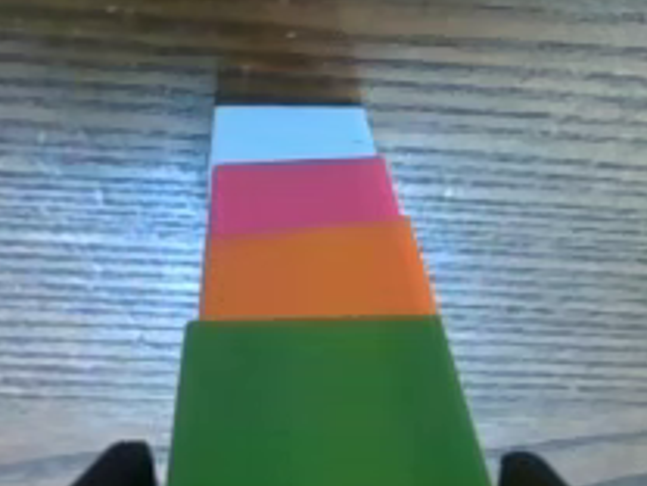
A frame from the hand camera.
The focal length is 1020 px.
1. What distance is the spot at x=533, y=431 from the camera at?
20.8 cm
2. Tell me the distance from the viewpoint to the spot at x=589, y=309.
19.7 cm
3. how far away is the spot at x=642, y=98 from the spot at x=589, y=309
4.3 cm
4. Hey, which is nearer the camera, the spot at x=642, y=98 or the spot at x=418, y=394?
the spot at x=418, y=394
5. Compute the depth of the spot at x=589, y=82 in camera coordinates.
17.6 cm
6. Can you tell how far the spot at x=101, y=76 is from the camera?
17.0 cm
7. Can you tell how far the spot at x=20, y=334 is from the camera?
19.0 cm
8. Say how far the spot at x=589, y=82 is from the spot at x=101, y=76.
8.4 cm
